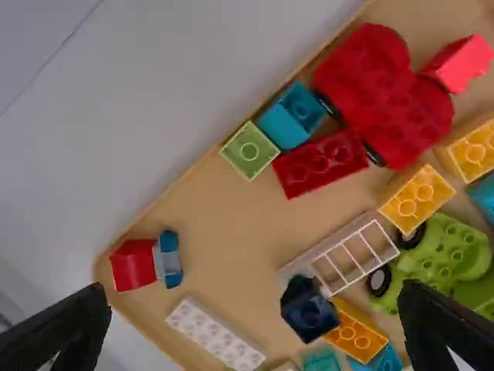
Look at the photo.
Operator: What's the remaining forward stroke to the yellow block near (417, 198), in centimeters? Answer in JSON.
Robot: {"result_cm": 12.8}
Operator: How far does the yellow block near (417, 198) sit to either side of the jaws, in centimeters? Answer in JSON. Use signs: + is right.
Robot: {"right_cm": 12.2}
